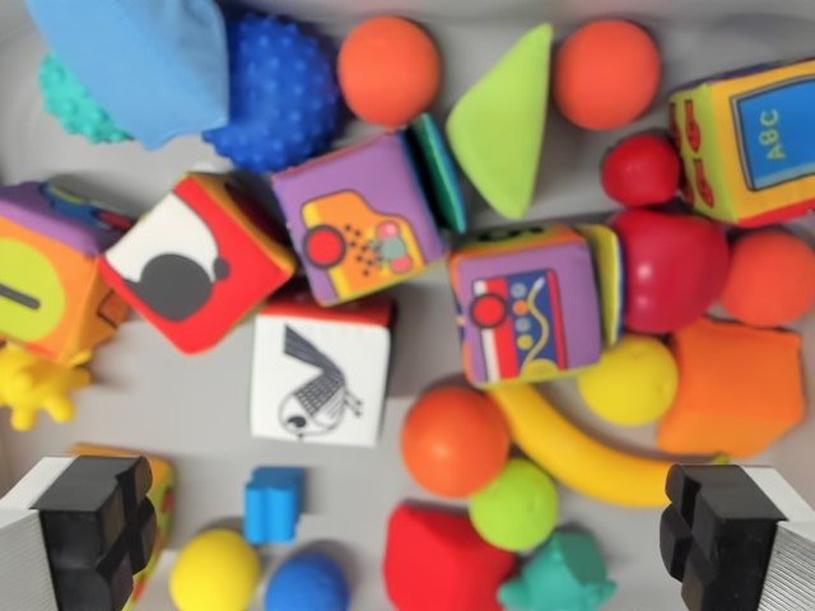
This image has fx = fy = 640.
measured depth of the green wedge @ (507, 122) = 0.341 metres
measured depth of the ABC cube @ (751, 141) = 0.356 metres
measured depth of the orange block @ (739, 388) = 0.422 metres
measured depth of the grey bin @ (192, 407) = 0.471 metres
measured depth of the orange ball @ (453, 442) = 0.406 metres
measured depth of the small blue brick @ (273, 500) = 0.450 metres
